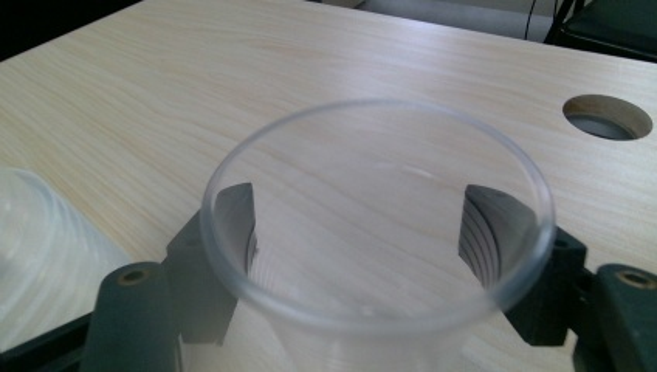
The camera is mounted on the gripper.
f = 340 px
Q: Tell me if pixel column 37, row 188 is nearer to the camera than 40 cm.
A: yes
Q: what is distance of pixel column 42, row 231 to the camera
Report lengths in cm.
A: ~20.5 cm
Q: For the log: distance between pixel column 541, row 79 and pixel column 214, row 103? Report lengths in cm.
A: ~26.0 cm
